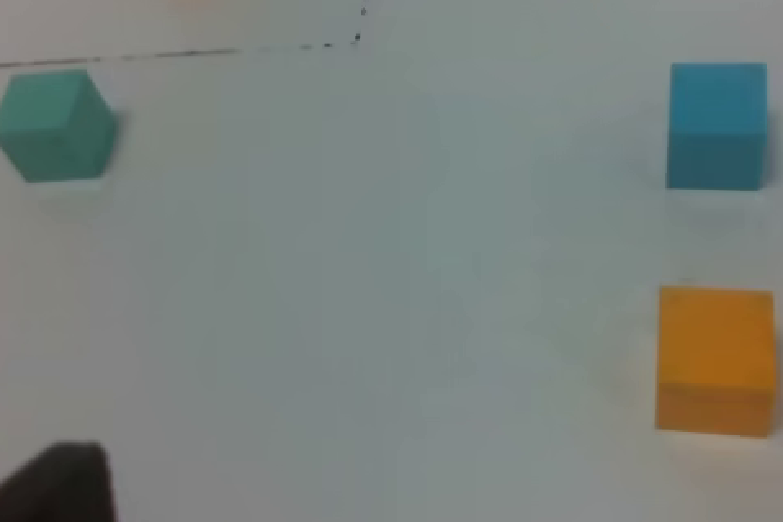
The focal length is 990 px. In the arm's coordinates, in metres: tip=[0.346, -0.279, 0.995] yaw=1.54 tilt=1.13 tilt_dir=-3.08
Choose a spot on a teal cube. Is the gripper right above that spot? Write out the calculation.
Teal cube: at (53, 126)
Going straight down, the gripper lands: below the picture
Offset right in the picture ≈ -0.205 m
Offset up in the picture ≈ 0.298 m
Picture right, in the arm's axes = (cos(yaw), sin(yaw)) = (cos(1.54), sin(1.54)) = (0.031, 1.000)
Picture up, in the arm's axes = (-sin(yaw), cos(yaw)) = (-1.000, 0.031)
Move = offset right × picture right + offset up × picture up = -0.205 × (0.031, 1.000) + 0.298 × (-1.000, 0.031) = (-0.304, -0.196) m
Target = tip + move = (0.346, -0.279) + (-0.304, -0.196) = (0.042, -0.475) m
Length of the move = √((-0.304)² + (-0.196)²) = 0.362 m
Lined up (within 0.02 m)? 0.362 ≥ 0.02, so no
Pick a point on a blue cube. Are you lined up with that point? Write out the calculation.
Blue cube: at (716, 126)
Going straight down, the gripper lands: below the picture
Offset right in the picture ≈ 0.093 m
Offset up in the picture ≈ 0.248 m
Picture right, in the arm's axes = (cos(yaw), sin(yaw)) = (cos(1.54), sin(1.54)) = (0.031, 1.000)
Picture up, in the arm's axes = (-sin(yaw), cos(yaw)) = (-1.000, 0.031)
Move = offset right × picture right + offset up × picture up = 0.093 × (0.031, 1.000) + 0.248 × (-1.000, 0.031) = (-0.245, 0.101) m
Target = tip + move = (0.346, -0.279) + (-0.245, 0.101) = (0.101, -0.178) m
Length of the move = √((-0.245)² + 0.101²) = 0.265 m
Lined up (within 0.02 m)? 0.265 ≥ 0.02, so no
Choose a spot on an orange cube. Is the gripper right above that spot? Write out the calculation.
Orange cube: at (716, 360)
Going straight down, the gripper lands: below the picture
Offset right in the picture ≈ 0.071 m
Offset up in the picture ≈ 0.140 m
Picture right, in the arm's axes = (cos(yaw), sin(yaw)) = (cos(1.54), sin(1.54)) = (0.031, 1.000)
Picture up, in the arm's axes = (-sin(yaw), cos(yaw)) = (-1.000, 0.031)
Move = offset right × picture right + offset up × picture up = 0.071 × (0.031, 1.000) + 0.140 × (-1.000, 0.031) = (-0.138, 0.075) m
Target = tip + move = (0.346, -0.279) + (-0.138, 0.075) = (0.208, -0.204) m
Length of the move = √((-0.138)² + 0.075²) = 0.157 m
Lined up (within 0.02 m)? 0.157 ≥ 0.02, so no
